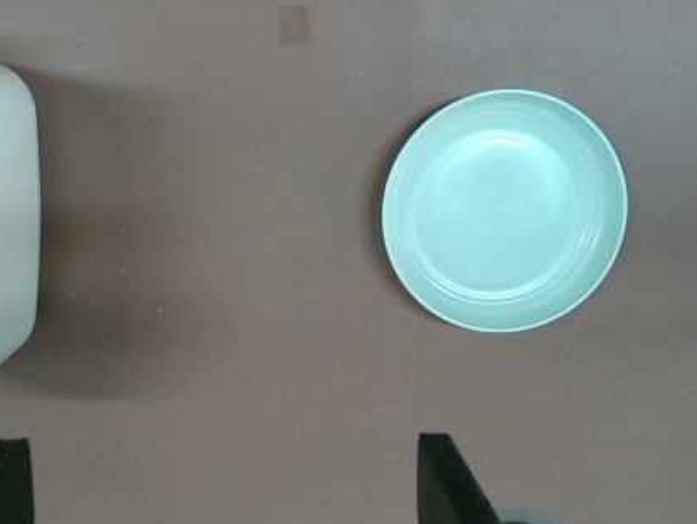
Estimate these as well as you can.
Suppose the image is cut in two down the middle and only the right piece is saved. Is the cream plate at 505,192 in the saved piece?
yes
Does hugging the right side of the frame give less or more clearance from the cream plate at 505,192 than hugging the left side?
less
